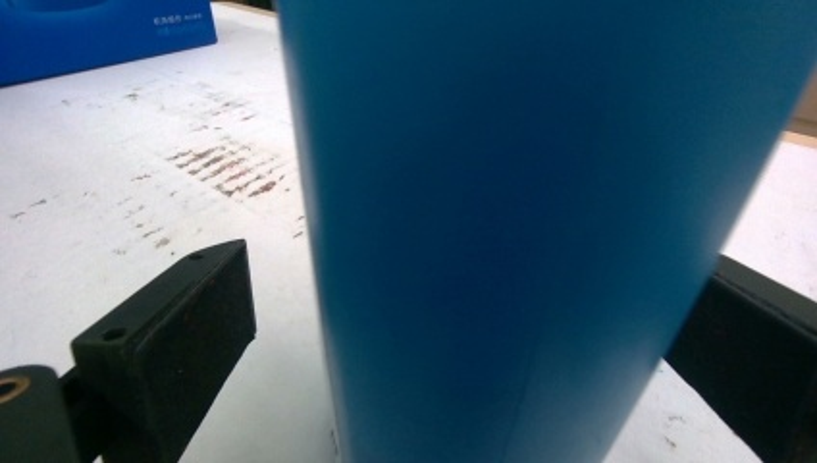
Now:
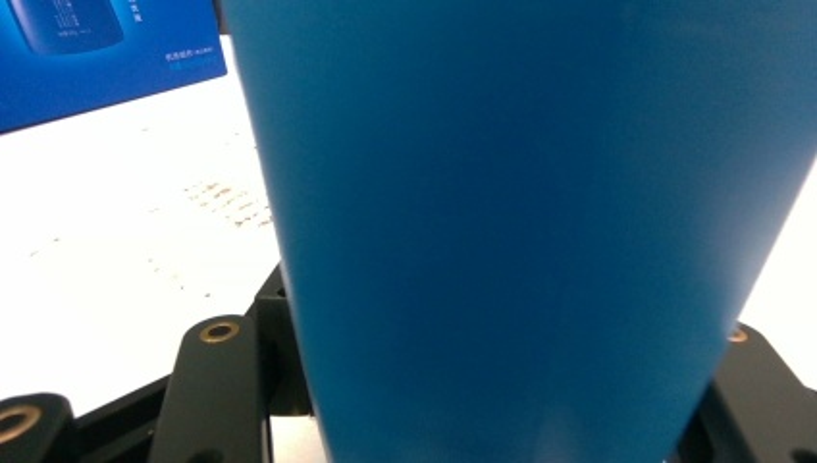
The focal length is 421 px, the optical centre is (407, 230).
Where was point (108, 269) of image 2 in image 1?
[95, 232]
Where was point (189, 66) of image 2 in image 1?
[178, 32]
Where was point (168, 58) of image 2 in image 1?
[156, 23]
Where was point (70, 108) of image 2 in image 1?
[53, 70]
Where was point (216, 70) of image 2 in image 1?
[206, 38]
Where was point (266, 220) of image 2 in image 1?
[258, 192]
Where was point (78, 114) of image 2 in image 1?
[61, 76]
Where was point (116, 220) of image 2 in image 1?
[103, 185]
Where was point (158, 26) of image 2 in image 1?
out of view
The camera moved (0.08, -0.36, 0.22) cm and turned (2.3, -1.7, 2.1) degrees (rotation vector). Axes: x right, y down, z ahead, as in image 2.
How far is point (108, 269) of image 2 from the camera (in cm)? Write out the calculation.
Match in image 1: (95, 232)
Lens distortion: small
With the camera's turn undone = (95, 232) rotated by (-2.3, 1.7, -2.1) degrees = (114, 260)
Disparity in y = 260 − 269 = -9 px, too small to triangulate
Estimated depth ≈ 18.4 cm
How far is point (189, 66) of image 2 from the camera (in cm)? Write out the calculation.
Match in image 1: (178, 32)
Lens distortion: small
With the camera's turn undone = (178, 32) rotated by (-2.3, 1.7, -2.1) degrees = (191, 63)
Disparity in y = 63 − 66 = -3 px, too small to triangulate
Estimated depth ≈ 40.6 cm
